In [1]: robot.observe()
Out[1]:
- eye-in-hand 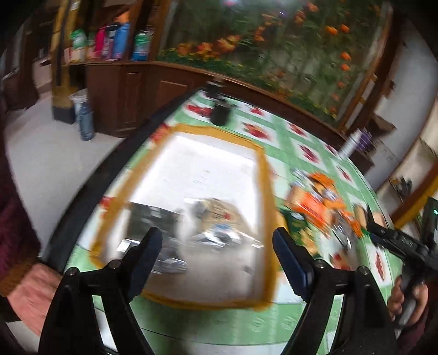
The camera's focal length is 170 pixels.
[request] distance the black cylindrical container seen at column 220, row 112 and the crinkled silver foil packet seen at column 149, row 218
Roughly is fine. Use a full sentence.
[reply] The crinkled silver foil packet seen at column 149, row 218 lies at a distance from the black cylindrical container seen at column 220, row 112 of about 33 cm.
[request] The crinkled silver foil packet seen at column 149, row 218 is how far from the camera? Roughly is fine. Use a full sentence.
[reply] The crinkled silver foil packet seen at column 149, row 218 sits 17 cm from the camera.
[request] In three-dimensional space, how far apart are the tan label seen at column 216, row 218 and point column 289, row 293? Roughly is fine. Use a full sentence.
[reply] From the tan label seen at column 216, row 218 to point column 289, row 293 it is 15 cm.
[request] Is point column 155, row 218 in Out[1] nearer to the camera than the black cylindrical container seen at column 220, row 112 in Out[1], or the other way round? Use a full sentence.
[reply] Of the black cylindrical container seen at column 220, row 112 in Out[1] and point column 155, row 218 in Out[1], the lower depth value goes to point column 155, row 218 in Out[1].
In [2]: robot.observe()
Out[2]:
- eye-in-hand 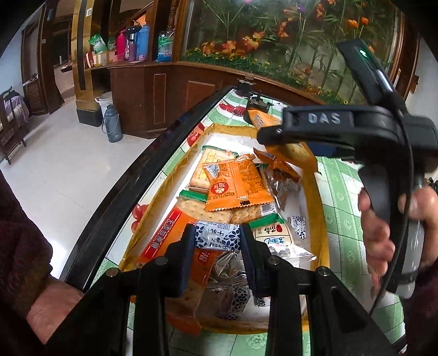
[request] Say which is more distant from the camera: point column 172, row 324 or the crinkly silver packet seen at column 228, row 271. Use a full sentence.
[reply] From the camera's viewpoint, the farther of point column 172, row 324 and the crinkly silver packet seen at column 228, row 271 is the crinkly silver packet seen at column 228, row 271.
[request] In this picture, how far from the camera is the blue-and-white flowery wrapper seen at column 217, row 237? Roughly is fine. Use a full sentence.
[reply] Relative to the camera, the blue-and-white flowery wrapper seen at column 217, row 237 sits at a depth of 12 cm.
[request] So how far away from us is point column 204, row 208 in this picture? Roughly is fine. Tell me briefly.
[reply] Point column 204, row 208 is at a depth of 16 cm.
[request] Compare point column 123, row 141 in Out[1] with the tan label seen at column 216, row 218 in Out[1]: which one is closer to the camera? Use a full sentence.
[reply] Between the tan label seen at column 216, row 218 in Out[1] and point column 123, row 141 in Out[1], the nearer to the camera turns out to be the tan label seen at column 216, row 218 in Out[1].
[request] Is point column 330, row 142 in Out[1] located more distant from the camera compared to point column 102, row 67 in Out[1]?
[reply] yes
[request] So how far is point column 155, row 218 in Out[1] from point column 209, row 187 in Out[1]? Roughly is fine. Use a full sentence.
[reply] Point column 155, row 218 in Out[1] and point column 209, row 187 in Out[1] are 11 cm apart.
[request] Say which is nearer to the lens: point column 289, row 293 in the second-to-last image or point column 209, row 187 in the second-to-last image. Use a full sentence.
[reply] Comparing point column 289, row 293 in the second-to-last image and point column 209, row 187 in the second-to-last image, the smaller distance from the camera belongs to point column 289, row 293 in the second-to-last image.
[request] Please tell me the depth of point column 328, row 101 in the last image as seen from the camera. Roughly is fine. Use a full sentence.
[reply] Point column 328, row 101 in the last image appears at a camera distance of 105 cm.
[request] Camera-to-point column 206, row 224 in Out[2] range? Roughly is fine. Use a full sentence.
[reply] Measured from the camera, point column 206, row 224 in Out[2] is 12 cm away.
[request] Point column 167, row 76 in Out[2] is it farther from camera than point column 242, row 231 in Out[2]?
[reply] yes
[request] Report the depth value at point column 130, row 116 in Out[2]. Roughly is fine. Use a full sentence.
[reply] As far as I can tell, point column 130, row 116 in Out[2] is 134 cm from the camera.
